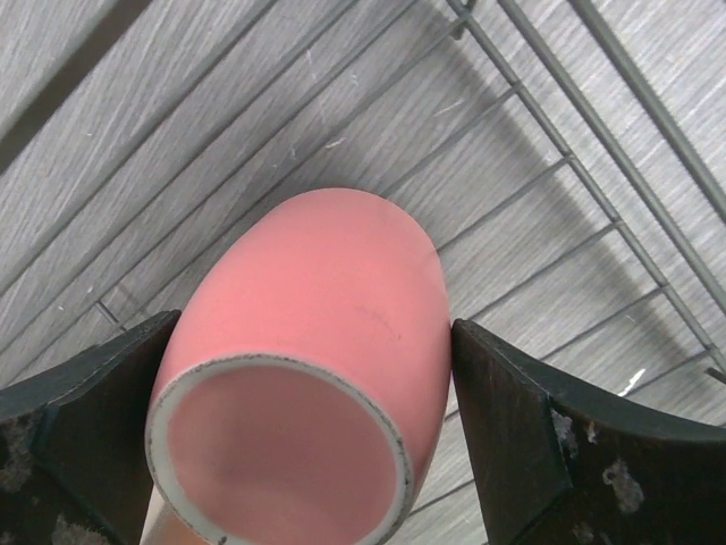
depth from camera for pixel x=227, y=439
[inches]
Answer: About 4.0 in.
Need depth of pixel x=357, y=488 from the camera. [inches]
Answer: Roughly 4.1 in.
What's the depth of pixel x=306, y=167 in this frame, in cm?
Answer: Roughly 21.0 cm.
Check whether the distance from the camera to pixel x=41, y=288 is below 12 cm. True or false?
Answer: false
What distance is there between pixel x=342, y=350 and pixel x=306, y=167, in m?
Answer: Roughly 0.129 m in a straight line.
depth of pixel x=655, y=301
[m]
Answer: It's roughly 0.212 m from the lens.
